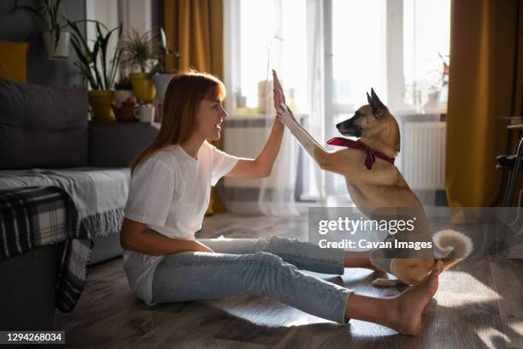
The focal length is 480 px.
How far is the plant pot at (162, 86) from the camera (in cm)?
321.1
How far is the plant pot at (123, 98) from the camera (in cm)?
308.2
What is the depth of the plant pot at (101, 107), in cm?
303.5
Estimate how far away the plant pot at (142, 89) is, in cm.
318.2
